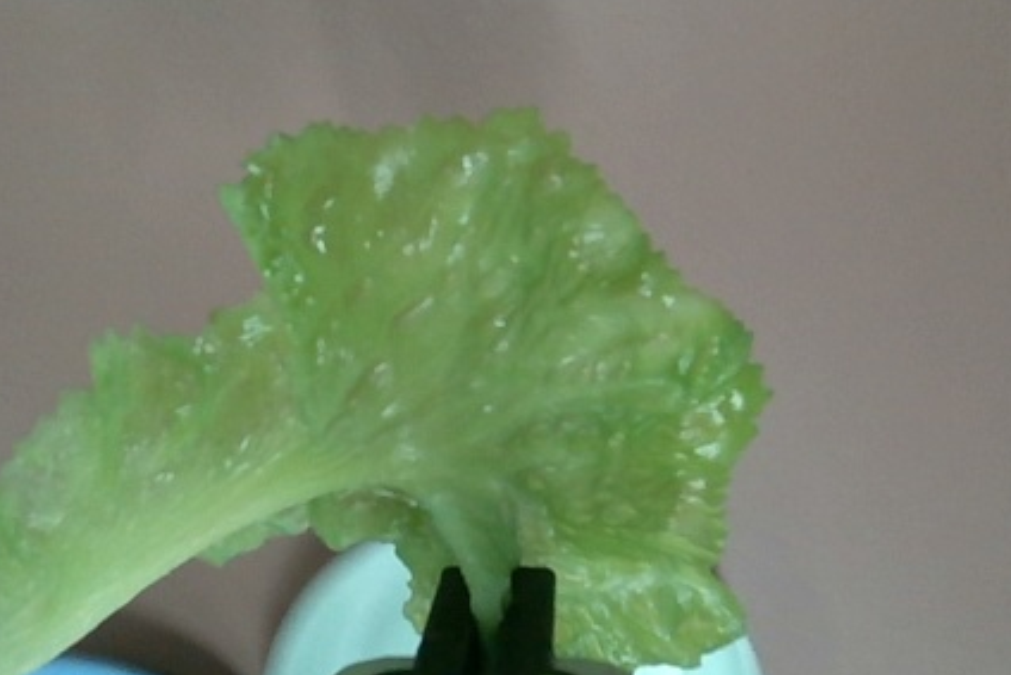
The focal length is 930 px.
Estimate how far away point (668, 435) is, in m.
0.157
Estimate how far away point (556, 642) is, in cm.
16.4
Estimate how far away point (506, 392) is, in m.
0.143
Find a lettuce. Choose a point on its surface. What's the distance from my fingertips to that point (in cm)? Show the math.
Where the fingertips would meet: at (495, 658), depth ≈ 16.4 cm
Lettuce: at (468, 375), depth ≈ 14.1 cm
Forward = object depth - fingertip depth = 14.1 - 16.4 = -2.3 cm
Right of the fingertips ≈ -0.3 cm
Down from the fingertips ≈ -5.2 cm
Distance = √(forward² + right² + down²) = √((-2.3)² + (-0.3)² + (-5.2)²) = 5.7 cm
